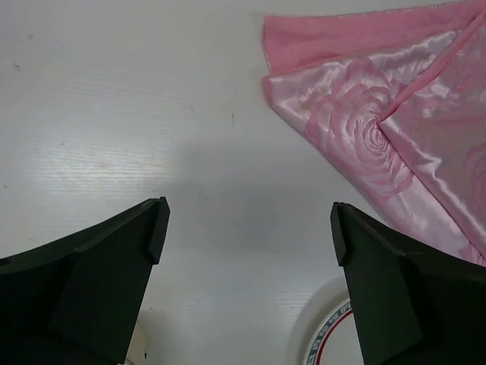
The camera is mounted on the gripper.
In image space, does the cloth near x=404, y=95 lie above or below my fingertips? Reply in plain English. In the camera image, the cloth near x=404, y=95 is above the fingertips.
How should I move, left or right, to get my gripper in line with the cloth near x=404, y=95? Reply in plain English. In the photo, the cloth near x=404, y=95 is found to the right of the gripper.
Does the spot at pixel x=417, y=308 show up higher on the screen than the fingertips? No.
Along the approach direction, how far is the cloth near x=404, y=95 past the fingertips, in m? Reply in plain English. Measured along the approach axis, the fingertips are short of the cloth near x=404, y=95 by 0.244 metres.
